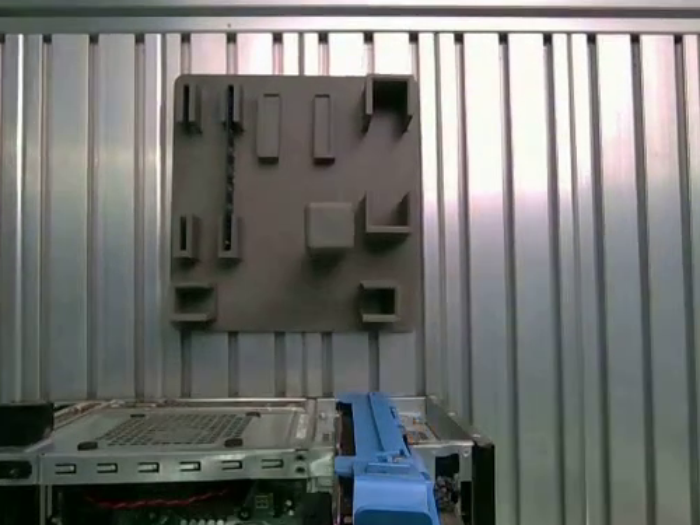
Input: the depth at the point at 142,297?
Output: 46.3 centimeters.
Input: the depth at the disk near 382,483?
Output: 12.6 centimeters.
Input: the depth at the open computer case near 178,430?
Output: 33.9 centimeters.
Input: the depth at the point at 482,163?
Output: 48.4 centimeters.
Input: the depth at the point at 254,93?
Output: 47.0 centimeters.
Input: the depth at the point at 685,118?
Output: 49.6 centimeters.
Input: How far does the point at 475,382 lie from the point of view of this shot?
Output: 46.9 centimeters.
